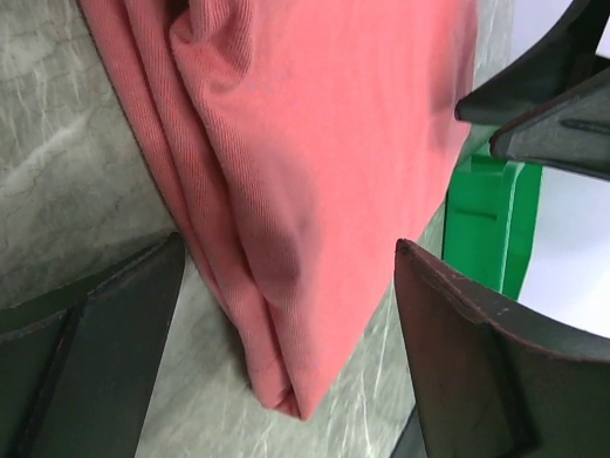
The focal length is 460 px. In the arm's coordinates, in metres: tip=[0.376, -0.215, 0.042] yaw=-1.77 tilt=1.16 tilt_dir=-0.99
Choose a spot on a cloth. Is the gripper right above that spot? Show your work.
Cloth: at (286, 49)
Spot straight below the gripper: (282, 247)
Gap right in the picture ≈ 0.010 m
Gap up in the picture ≈ 0.063 m
Picture right, in the arm's axes = (cos(yaw), sin(yaw)) = (cos(-1.77), sin(-1.77)) = (-0.198, -0.980)
Picture up, in the arm's axes = (-sin(yaw), cos(yaw)) = (0.980, -0.198)
Move = gap right × picture right + gap up × picture up = 0.010 × (-0.198, -0.980) + 0.063 × (0.980, -0.198) = (0.060, -0.022) m
Target = tip + move = (0.376, -0.215) + (0.060, -0.022) = (0.436, -0.237) m
Distance to move = √(0.060² + (-0.022)²) = 0.064 m
Lined up (within 0.02 m)? 0.064 ≥ 0.02, so no
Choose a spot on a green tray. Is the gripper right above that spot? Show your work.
Green tray: at (494, 192)
Spot straight below the gripper: (282, 247)
Gap right in the picture ≈ 0.330 m
Gap up in the picture ≈ -0.031 m (measured parallel to the ground, though from here the point appears above the landing spot)
Picture right, in the arm's axes = (cos(yaw), sin(yaw)) = (cos(-1.77), sin(-1.77)) = (-0.198, -0.980)
Picture up, in the arm's axes = (-sin(yaw), cos(yaw)) = (0.980, -0.198)
Move = gap right × picture right + gap up × picture up = 0.330 × (-0.198, -0.980) + (-0.031) × (0.980, -0.198) = (-0.096, -0.317) m
Target = tip + move = (0.376, -0.215) + (-0.096, -0.317) = (0.280, -0.532) m
Distance to move = √((-0.096)² + (-0.317)²) = 0.331 m
Lined up (within 0.02 m)? 0.331 ≥ 0.02, so no
